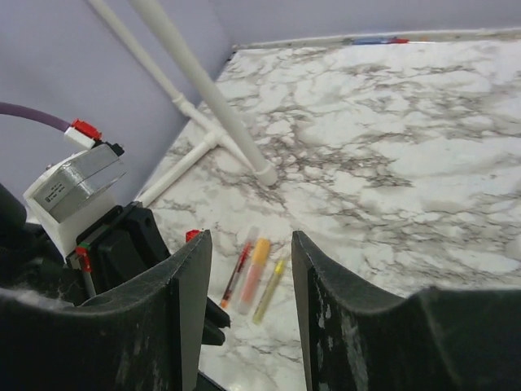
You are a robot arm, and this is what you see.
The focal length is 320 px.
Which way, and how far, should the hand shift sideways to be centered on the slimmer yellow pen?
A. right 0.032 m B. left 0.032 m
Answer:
A
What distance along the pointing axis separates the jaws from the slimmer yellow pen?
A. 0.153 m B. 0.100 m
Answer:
A
